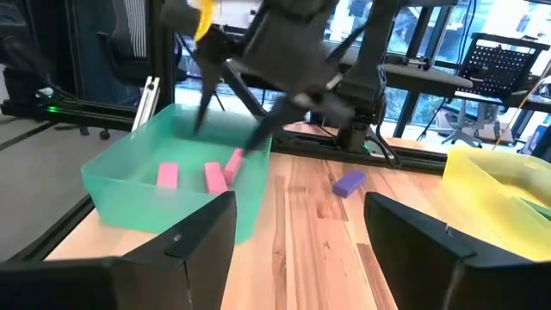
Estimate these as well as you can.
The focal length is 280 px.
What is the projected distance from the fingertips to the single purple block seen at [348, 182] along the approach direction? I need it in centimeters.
31
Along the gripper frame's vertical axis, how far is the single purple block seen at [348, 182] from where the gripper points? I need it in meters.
0.15 down
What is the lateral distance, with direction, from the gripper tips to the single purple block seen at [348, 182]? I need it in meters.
0.10 to the right
